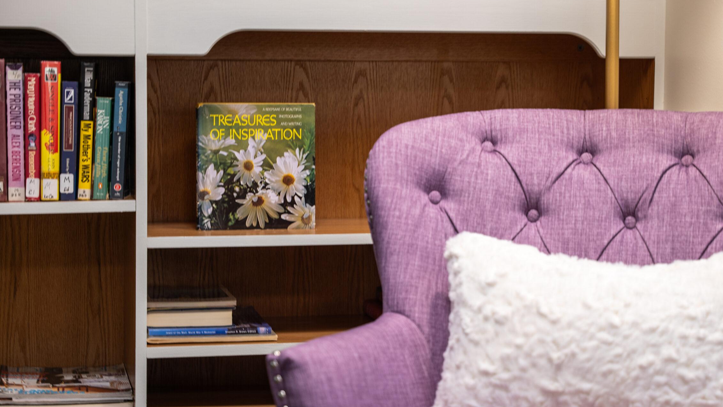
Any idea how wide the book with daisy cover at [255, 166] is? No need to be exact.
Approximately 22 cm
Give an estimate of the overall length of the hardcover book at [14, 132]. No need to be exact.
Approximately 25 cm
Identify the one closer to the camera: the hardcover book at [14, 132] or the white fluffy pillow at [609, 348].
The white fluffy pillow
